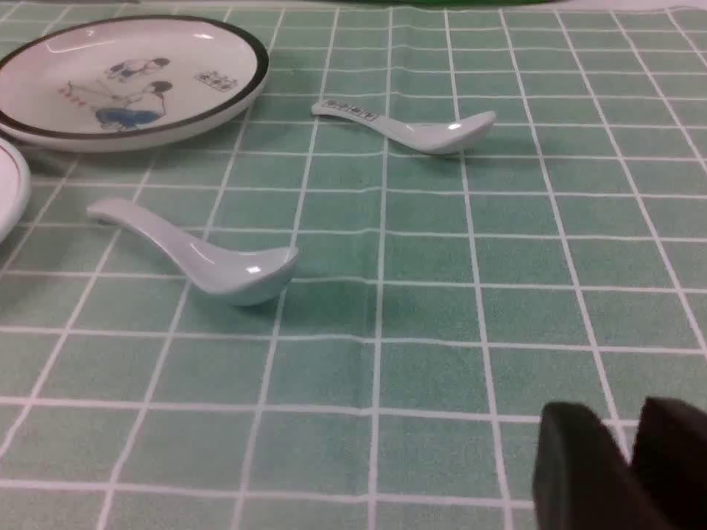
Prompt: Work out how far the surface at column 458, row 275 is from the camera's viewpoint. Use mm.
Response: 334 millimetres

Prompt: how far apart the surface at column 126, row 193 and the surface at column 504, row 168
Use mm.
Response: 225 millimetres

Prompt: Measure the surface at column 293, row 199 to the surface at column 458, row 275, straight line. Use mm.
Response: 110 millimetres

